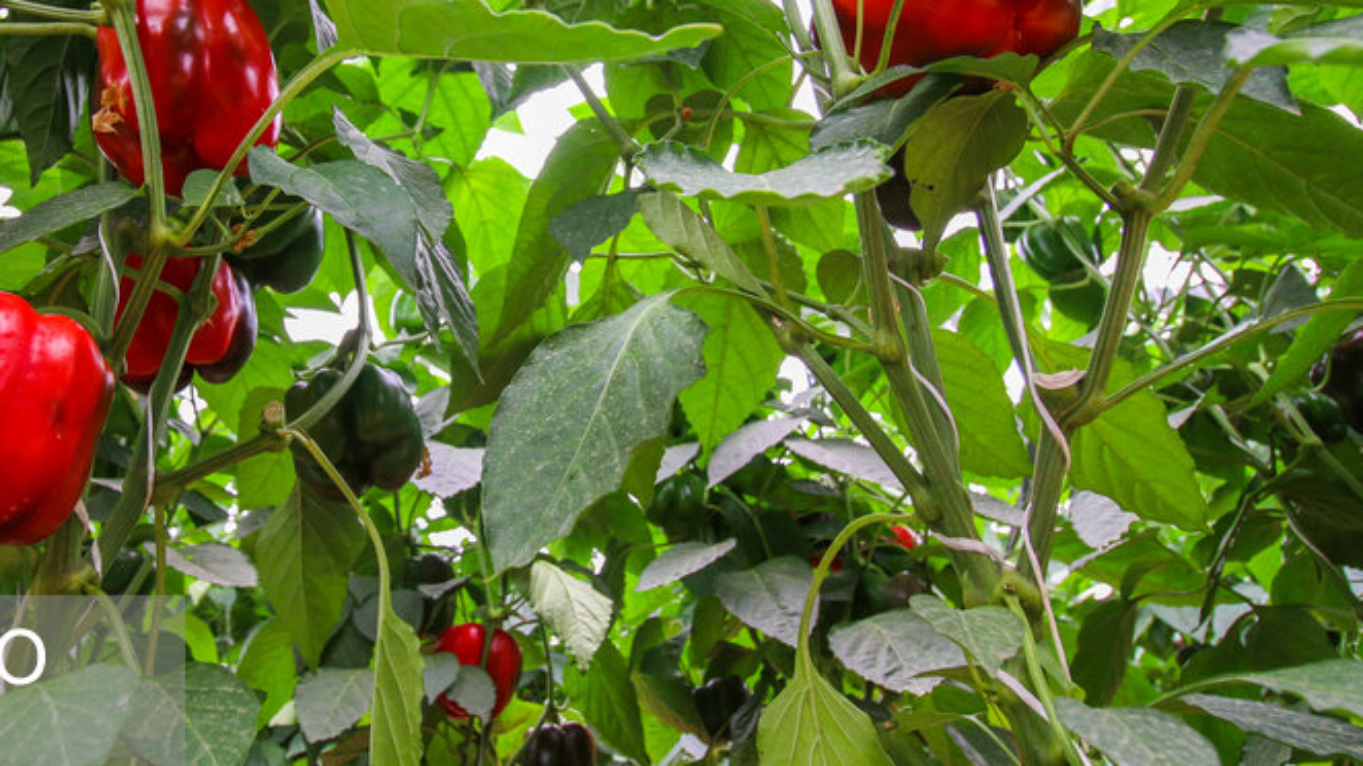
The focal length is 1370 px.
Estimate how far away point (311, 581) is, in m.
0.686
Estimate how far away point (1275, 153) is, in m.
0.500
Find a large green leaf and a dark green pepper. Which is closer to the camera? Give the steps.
Large green leaf: at (468, 25), depth ≈ 41.0 cm
Dark green pepper: at (359, 431), depth ≈ 68.9 cm
Comparison: 41.0 < 68.9
Answer: large green leaf
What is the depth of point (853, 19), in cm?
56.3
